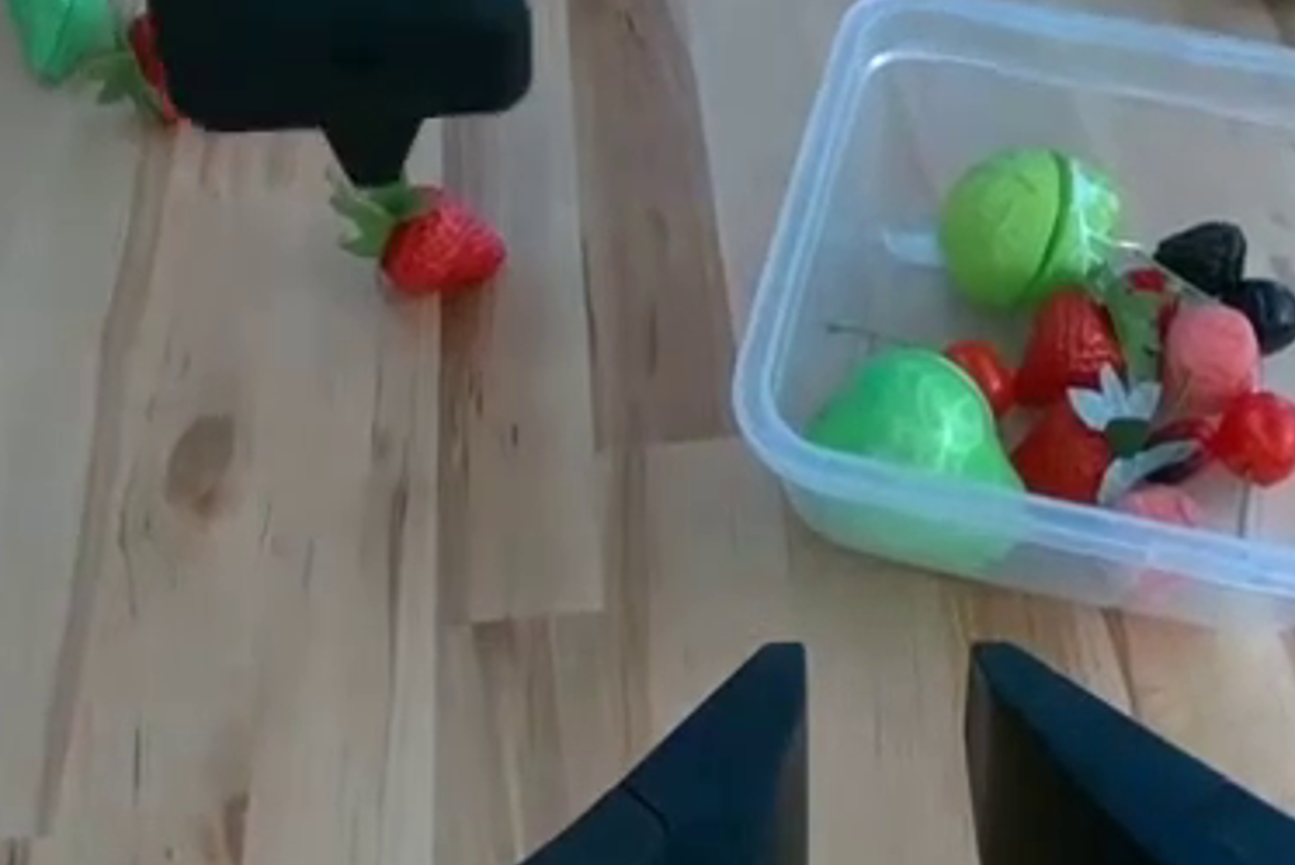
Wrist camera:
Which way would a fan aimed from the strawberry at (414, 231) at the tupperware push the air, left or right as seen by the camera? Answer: right
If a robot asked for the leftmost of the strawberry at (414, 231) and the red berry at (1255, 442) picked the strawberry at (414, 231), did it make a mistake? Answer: no
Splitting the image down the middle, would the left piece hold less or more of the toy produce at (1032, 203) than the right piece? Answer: less
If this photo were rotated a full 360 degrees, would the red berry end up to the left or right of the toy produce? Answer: right
